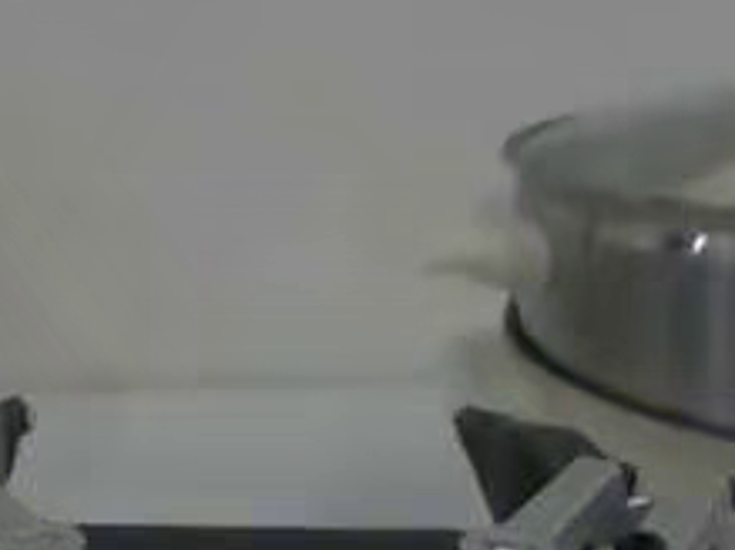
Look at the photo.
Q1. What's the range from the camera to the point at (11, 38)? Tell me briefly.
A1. The depth is 30.4 inches.

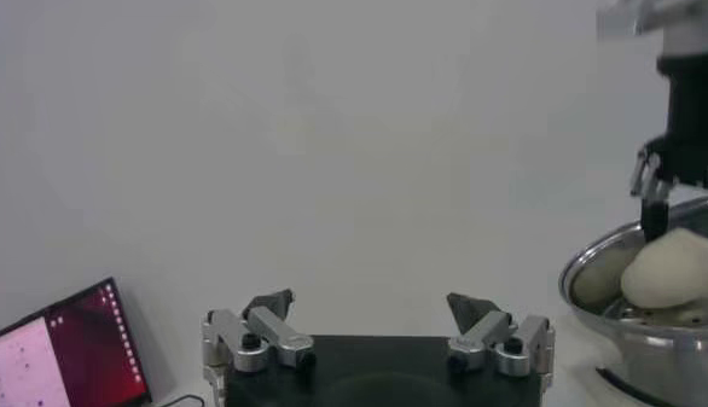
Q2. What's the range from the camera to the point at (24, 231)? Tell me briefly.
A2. The depth is 34.0 inches.

